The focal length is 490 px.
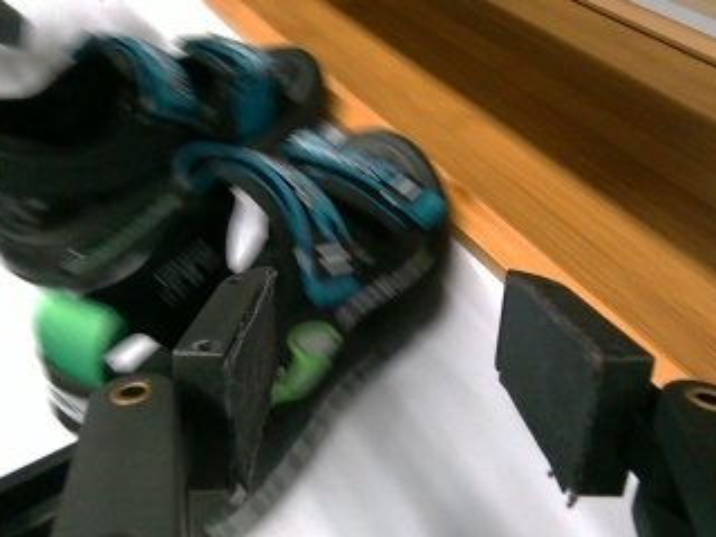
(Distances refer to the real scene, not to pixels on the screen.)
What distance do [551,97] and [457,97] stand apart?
2.15 inches

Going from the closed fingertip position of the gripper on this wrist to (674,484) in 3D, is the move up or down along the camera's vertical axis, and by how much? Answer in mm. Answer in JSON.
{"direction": "down", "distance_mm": 20}

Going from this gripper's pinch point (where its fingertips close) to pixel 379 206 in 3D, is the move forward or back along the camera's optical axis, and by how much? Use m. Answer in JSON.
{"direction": "forward", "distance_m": 0.075}

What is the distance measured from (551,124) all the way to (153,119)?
210 mm

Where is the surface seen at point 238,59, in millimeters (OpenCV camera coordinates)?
(-58, -101, 231)

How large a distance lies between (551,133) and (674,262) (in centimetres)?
9.6

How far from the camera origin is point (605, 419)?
7.1 centimetres

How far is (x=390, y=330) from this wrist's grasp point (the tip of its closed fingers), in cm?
10.1

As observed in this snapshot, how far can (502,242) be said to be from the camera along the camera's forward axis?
22.8 centimetres

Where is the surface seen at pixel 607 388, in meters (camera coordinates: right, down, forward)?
(0.035, 0.017, 0.069)

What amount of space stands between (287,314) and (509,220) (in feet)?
0.430

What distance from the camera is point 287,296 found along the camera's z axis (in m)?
0.158

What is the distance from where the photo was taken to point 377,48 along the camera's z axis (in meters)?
0.332

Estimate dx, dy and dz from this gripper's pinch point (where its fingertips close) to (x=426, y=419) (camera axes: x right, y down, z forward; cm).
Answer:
(2.2, 5.2, 7.7)

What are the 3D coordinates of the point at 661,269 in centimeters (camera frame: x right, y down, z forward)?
(13.4, 0.0, 21.9)

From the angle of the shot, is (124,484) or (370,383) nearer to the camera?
(124,484)

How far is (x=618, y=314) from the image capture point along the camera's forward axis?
0.679 ft

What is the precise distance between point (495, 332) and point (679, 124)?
17.1 centimetres

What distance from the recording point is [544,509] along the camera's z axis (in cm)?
17.0

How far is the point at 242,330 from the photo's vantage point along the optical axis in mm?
76

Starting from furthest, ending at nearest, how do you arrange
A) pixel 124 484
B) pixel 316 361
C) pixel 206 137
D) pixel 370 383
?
pixel 206 137 → pixel 370 383 → pixel 316 361 → pixel 124 484

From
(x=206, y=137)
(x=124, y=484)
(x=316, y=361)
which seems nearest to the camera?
(x=124, y=484)

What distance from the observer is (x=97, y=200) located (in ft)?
0.652

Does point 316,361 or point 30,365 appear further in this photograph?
point 30,365

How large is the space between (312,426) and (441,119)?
0.617ft

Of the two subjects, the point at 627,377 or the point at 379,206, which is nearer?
the point at 627,377

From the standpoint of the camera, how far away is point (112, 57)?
20.3 centimetres
